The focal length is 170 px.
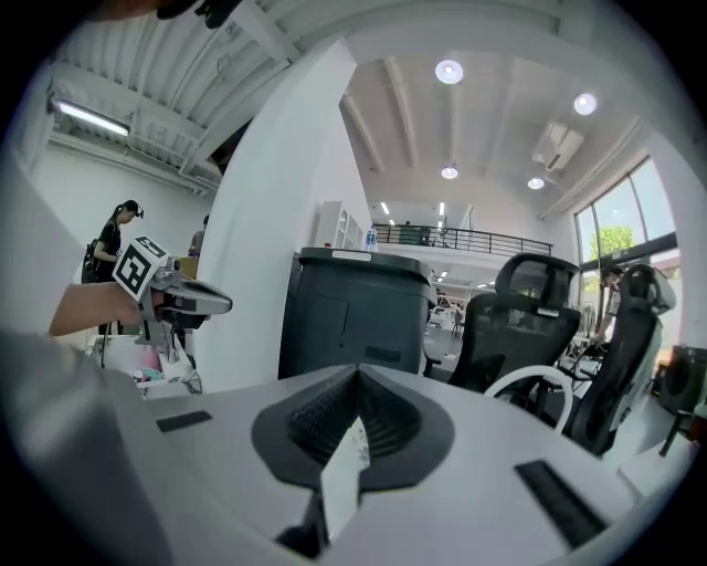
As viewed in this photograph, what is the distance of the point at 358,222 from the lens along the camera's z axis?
2985 millimetres

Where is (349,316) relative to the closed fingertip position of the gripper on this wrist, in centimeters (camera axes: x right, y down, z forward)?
(-1.4, 6.2, 45.2)

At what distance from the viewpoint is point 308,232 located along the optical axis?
1.972 m

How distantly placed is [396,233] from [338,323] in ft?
20.401

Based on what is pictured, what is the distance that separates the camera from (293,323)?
63.8cm

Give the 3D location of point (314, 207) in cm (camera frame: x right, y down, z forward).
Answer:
(-52.6, -96.3, 198.1)

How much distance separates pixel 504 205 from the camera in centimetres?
409.1

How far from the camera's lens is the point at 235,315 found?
413mm

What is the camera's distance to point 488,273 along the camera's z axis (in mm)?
4844

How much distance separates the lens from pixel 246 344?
45.3 cm

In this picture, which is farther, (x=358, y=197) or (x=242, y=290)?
(x=358, y=197)

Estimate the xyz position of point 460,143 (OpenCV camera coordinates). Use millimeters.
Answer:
(2925, -3923, 3397)

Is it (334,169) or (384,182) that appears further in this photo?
(384,182)

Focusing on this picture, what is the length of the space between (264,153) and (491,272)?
6.509 meters

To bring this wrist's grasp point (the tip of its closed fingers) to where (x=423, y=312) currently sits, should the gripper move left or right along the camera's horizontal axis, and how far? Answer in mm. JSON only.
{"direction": "right", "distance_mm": 242}

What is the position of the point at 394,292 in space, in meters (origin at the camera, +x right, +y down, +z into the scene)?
(0.128, 0.031, 0.534)

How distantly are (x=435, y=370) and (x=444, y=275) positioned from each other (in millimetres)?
6008

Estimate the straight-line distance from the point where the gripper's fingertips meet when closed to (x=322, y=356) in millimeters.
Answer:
529

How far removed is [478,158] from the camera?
3.597 m

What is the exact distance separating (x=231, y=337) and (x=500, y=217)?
691.6cm

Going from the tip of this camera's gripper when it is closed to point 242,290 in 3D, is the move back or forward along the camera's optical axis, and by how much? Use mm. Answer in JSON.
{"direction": "forward", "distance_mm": 317}

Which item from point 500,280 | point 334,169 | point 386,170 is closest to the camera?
point 500,280

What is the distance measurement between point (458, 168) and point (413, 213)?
2301 mm

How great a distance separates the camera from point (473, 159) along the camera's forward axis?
373.0cm

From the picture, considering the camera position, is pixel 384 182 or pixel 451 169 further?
pixel 384 182

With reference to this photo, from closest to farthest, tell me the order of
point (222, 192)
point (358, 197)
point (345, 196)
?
1. point (222, 192)
2. point (345, 196)
3. point (358, 197)

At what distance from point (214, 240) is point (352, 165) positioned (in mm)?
3064
